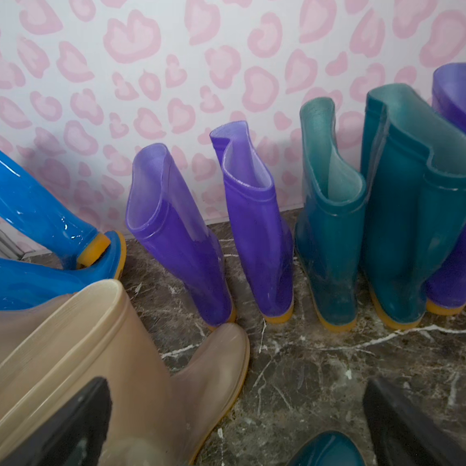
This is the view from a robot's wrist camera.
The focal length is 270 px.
gripper has to go left to reach the purple rain boot at pixel (260, 230)?
Options: Yes | No
No
Quick check: fingertips to the purple rain boot at pixel (260, 230), along the approach axis, how far?
Options: 4.8 cm | 2.4 cm | 9.9 cm | 20.3 cm
20.3 cm
I need to line up with the glossy dark teal rubber boot at pixel (328, 230). How far sideways?
Options: left by 8.1 cm | right by 8.1 cm
right by 8.1 cm
Robot, how far forward along the gripper's axis is the glossy dark teal rubber boot at pixel (328, 230) from your fingertips?
Options: 7.8 cm | 15.6 cm | 2.0 cm | 3.9 cm
15.6 cm
